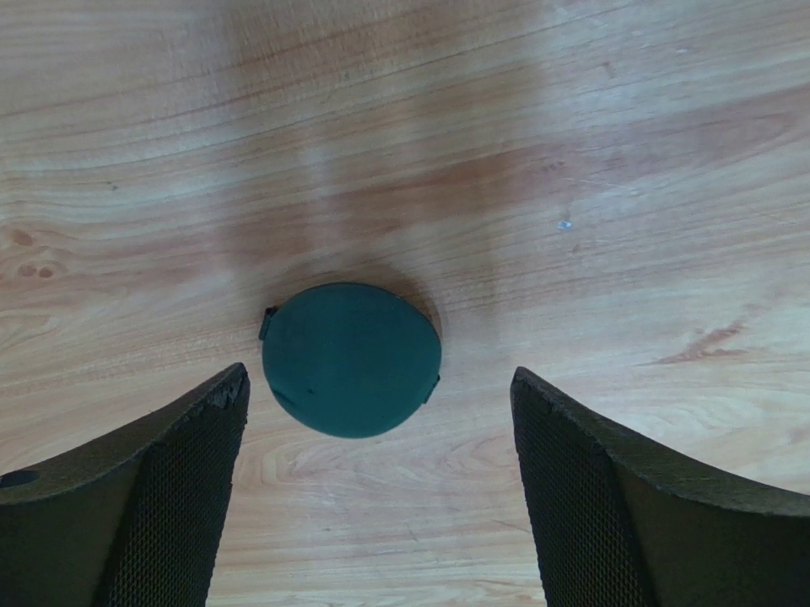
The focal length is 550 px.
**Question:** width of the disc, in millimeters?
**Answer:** 52 mm

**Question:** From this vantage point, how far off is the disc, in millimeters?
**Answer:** 156 mm

